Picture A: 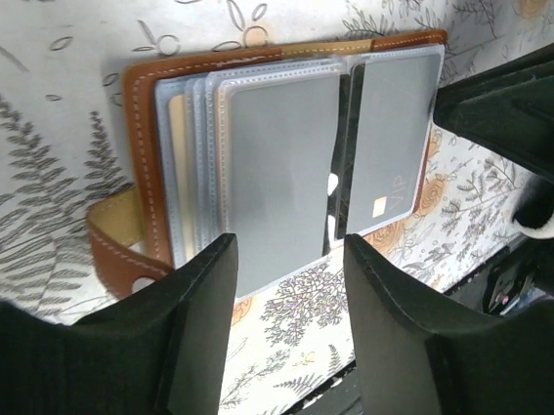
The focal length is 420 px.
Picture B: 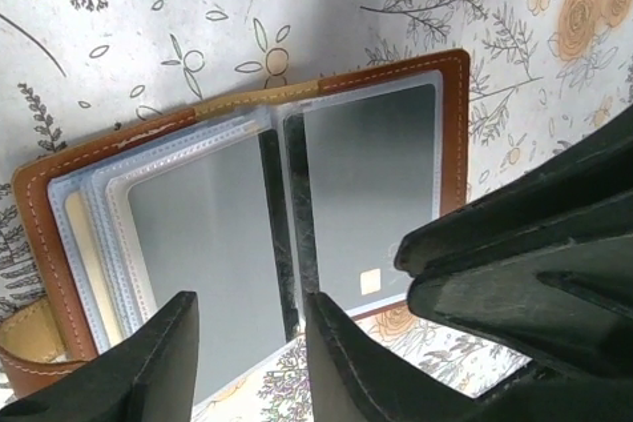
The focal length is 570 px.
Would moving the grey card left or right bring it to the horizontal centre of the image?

right

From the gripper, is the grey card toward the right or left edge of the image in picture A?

right

